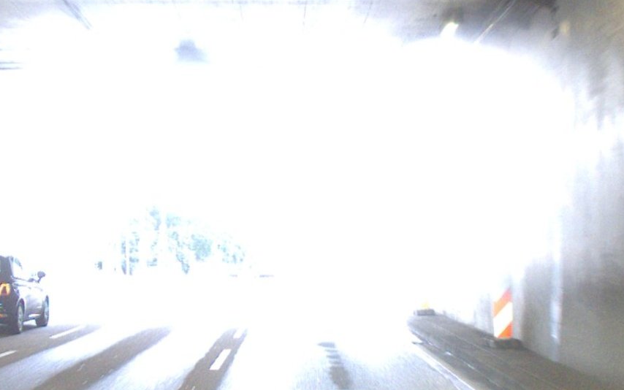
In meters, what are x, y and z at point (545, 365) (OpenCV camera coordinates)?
(2.75, 1.91, 13.81)

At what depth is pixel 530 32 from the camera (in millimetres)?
16999

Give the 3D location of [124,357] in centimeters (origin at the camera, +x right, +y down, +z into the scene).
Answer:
(-270, 223, 1697)

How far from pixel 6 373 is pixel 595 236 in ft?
24.1

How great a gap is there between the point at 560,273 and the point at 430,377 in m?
2.45

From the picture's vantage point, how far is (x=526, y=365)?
13.9 metres

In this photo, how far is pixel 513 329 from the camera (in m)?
17.5

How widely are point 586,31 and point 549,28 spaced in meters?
1.88

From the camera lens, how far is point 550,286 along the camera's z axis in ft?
51.5

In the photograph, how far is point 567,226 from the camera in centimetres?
1477

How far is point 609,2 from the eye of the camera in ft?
41.9

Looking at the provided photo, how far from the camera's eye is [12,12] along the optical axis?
1867cm

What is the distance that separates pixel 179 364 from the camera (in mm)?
15964

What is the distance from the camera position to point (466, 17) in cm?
1948

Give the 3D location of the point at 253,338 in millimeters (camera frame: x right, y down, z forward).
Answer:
(-995, 2361, 20247)

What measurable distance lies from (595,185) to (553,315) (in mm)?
2696
